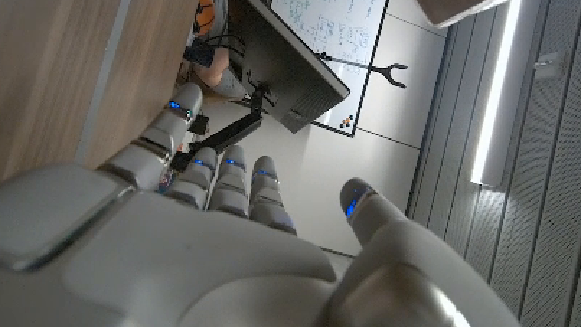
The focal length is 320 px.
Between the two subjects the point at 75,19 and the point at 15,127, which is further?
the point at 75,19

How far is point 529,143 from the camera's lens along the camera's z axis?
5.288ft

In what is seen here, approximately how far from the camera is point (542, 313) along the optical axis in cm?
140.2

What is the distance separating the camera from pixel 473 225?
1861 mm

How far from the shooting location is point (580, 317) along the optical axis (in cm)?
126.6

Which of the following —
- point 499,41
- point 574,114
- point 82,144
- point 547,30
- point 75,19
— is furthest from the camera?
point 499,41

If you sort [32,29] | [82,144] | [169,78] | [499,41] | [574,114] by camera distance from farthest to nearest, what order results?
[499,41], [574,114], [169,78], [82,144], [32,29]

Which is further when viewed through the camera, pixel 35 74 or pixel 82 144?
pixel 82 144

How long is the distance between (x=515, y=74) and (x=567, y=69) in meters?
0.275

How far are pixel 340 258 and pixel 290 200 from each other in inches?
21.00

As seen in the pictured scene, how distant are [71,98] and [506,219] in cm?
193.9

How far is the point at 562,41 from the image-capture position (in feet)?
5.053

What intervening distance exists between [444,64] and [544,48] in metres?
0.806

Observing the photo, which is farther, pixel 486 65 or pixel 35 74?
pixel 486 65

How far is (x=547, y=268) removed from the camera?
141.7 cm

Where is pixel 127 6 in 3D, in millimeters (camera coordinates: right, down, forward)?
(-147, -131, 280)

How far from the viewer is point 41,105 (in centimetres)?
20.6

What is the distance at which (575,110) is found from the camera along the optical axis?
4.654 ft

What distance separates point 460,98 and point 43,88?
2419 millimetres

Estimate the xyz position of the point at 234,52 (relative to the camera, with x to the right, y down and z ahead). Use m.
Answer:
(-0.173, -0.316, 0.957)

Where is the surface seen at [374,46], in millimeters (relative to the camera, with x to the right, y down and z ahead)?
(580, -753, 2153)

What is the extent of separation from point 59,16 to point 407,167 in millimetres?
2507

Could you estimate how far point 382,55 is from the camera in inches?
93.13
